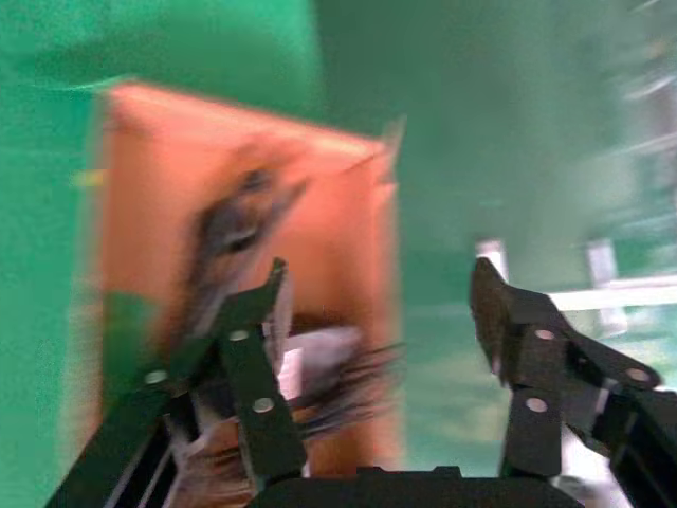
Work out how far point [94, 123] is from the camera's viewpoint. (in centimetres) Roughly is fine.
31 cm
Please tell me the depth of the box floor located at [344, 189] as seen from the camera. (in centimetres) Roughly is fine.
41 cm
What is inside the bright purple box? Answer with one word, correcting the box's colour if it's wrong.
Orange
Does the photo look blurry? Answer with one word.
Yes
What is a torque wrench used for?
It is used to tighten a nut or bolt to a set torque.
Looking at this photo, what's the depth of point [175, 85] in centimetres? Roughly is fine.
35 cm
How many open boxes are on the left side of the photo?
There is one open box on the left side.
